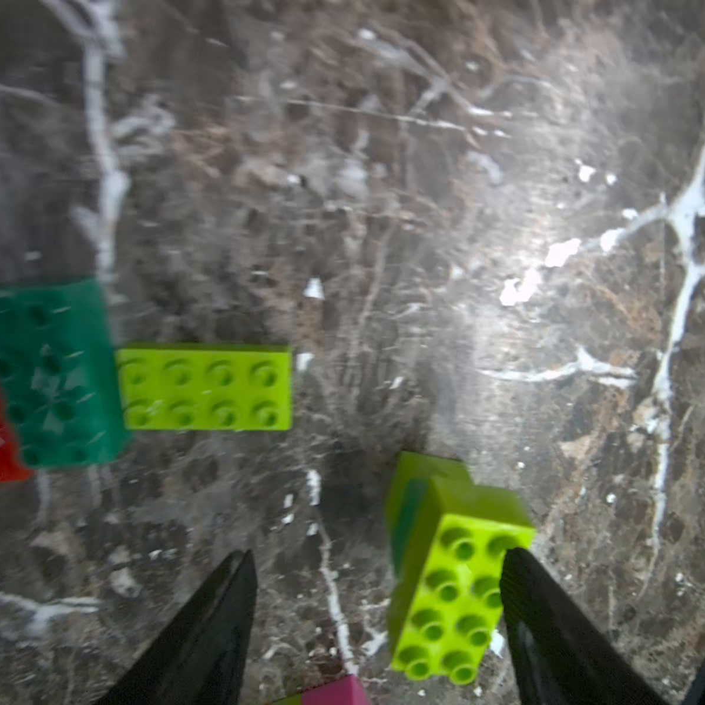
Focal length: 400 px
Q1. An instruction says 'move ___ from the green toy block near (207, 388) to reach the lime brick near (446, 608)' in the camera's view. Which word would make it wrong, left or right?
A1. left

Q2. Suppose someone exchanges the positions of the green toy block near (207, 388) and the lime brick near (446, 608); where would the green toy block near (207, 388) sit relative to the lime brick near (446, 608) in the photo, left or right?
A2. right

